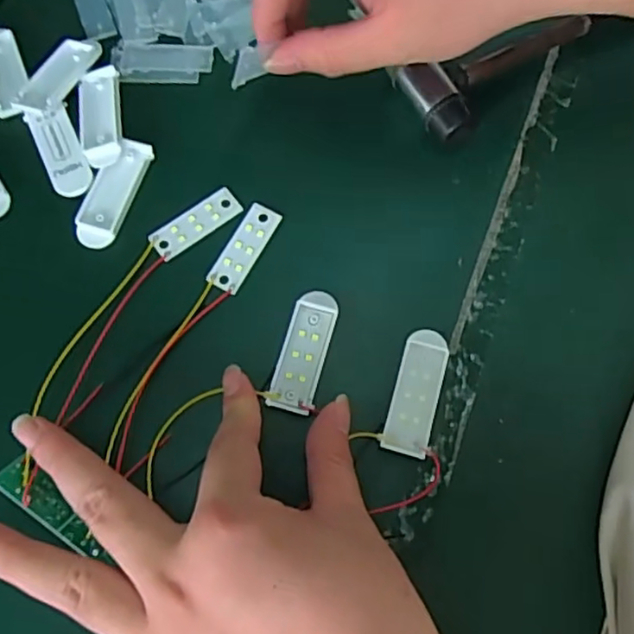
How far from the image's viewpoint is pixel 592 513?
0.265 m

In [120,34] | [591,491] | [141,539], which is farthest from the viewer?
[120,34]

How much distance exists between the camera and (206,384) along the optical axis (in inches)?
11.29

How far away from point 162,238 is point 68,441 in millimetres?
110

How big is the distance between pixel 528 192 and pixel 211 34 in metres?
0.189

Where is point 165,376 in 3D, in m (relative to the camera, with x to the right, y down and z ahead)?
(-0.069, 0.027, 0.287)

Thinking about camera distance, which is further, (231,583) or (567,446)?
(567,446)

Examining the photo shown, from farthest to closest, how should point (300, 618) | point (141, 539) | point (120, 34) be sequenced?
point (120, 34), point (141, 539), point (300, 618)

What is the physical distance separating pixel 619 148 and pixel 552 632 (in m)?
0.239

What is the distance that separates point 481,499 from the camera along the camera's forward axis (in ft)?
0.886

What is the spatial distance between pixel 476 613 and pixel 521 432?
78 millimetres

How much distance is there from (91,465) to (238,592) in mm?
78

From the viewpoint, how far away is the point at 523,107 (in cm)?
33.1

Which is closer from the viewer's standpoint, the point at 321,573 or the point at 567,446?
the point at 321,573

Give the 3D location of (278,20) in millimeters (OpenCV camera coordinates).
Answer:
(-17, -130, 275)

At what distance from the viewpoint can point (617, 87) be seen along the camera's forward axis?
345 millimetres

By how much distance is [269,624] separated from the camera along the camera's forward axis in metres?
0.193

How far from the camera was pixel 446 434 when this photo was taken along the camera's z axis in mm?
280

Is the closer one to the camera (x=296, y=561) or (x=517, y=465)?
(x=296, y=561)

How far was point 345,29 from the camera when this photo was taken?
10.71 inches

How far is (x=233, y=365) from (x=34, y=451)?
88 millimetres

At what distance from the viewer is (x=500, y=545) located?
265 mm

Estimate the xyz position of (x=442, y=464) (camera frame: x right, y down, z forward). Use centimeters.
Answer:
(5.5, 6.5, 27.6)
